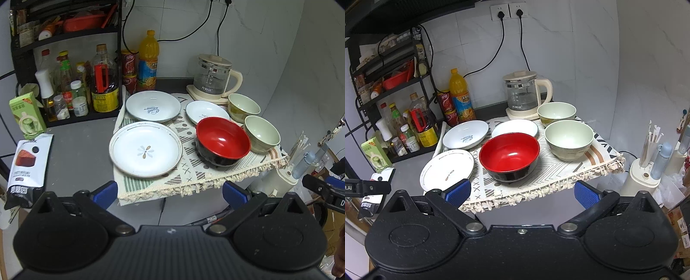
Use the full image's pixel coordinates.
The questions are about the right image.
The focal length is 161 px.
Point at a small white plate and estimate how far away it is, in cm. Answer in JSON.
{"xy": [515, 127], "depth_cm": 65.5}
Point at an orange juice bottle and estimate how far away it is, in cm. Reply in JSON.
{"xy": [460, 95], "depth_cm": 66.3}
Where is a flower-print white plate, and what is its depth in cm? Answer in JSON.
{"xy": [446, 167], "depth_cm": 51.6}
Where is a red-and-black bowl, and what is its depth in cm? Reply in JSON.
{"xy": [509, 156], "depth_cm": 50.3}
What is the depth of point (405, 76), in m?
0.471
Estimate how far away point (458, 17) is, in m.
0.526
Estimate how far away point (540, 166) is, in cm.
47.9
